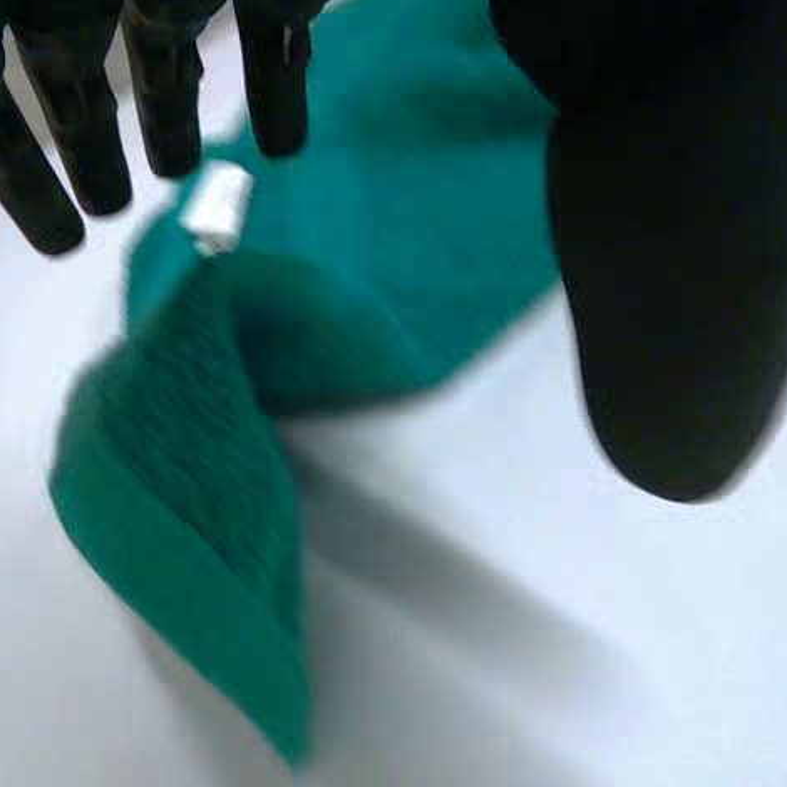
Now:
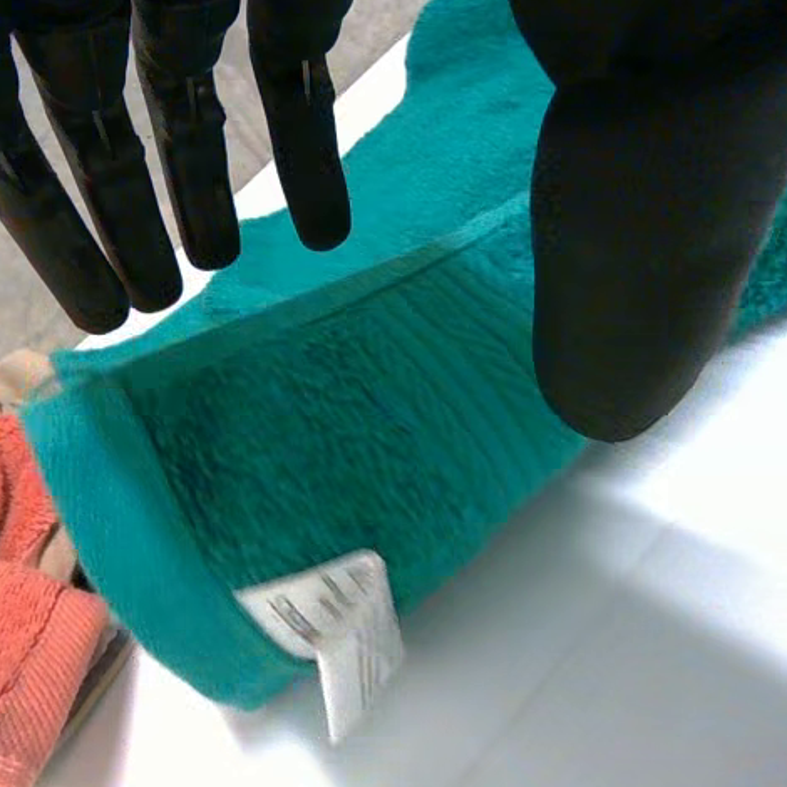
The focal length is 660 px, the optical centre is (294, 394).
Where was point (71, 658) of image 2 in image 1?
out of view
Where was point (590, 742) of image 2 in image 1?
[214, 749]
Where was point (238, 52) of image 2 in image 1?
out of view
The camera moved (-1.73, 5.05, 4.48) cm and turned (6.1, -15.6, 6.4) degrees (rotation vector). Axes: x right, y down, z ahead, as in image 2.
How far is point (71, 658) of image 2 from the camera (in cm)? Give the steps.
Match in image 1: out of view, so can't triangulate
Depth ≈ 17.7 cm
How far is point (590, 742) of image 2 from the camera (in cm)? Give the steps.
Match in image 1: (214, 749)
Lens distortion: small
Without the rotation = (214, 749) rotated by (-6.1, 15.6, -6.4) degrees = (443, 848)
Shift in x = 443 - 590 = -147 px
Pixels from centre = 443 - 294 = 149 px
Depth = (focal length · move right - pixels from centre · move ahead) / shift = (660 · (-1.73) - 149 · 4.48) / (-147) = (-1141.8 - 667.52) / (-147) = -1809.32 / (-147) = 12.3 cm
